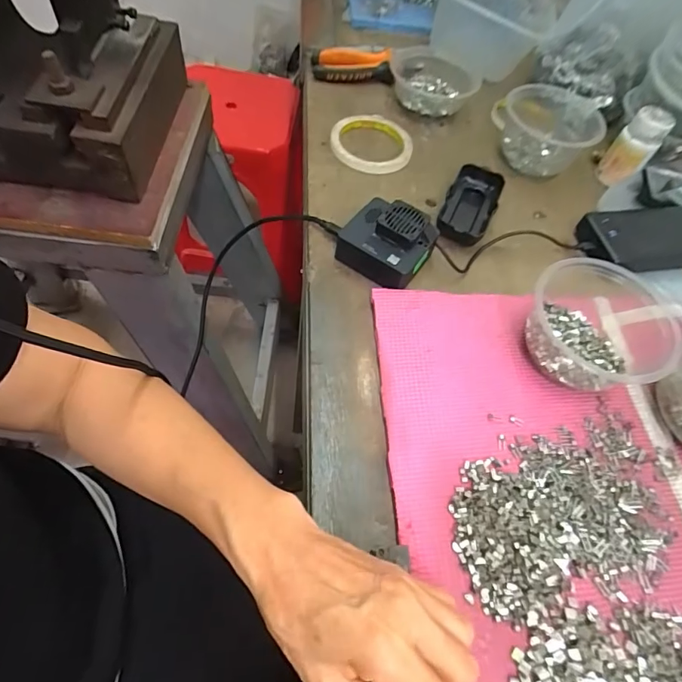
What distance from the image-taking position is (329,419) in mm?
358

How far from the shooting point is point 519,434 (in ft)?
1.175

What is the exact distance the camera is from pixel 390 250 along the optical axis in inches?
16.32

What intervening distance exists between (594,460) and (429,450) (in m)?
0.132

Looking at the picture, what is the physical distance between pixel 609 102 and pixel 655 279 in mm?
280

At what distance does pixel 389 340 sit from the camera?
1.280 feet

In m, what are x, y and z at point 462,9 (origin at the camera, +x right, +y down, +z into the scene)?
(0.159, -0.434, 0.586)

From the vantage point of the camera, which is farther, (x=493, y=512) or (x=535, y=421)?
(x=535, y=421)

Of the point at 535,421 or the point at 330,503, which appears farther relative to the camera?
the point at 535,421

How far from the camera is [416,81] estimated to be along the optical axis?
584mm

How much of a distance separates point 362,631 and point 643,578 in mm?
222

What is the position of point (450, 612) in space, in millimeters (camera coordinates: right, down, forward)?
(60, 151, 248)

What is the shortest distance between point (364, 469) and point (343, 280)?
0.182m

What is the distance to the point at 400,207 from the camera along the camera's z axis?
1.410ft

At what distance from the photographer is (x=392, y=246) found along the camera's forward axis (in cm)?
41.6

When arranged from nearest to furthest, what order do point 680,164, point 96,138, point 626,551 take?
point 626,551 < point 96,138 < point 680,164

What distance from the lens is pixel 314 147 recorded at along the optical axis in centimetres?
51.5

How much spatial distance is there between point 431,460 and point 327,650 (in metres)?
0.155

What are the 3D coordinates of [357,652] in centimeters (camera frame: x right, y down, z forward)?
(0.8, 14.8, 21.3)

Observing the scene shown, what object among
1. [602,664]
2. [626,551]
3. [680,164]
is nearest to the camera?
[602,664]

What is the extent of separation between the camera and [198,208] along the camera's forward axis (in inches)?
27.97

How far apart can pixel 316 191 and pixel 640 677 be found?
0.470 metres

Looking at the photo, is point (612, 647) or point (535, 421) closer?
point (612, 647)
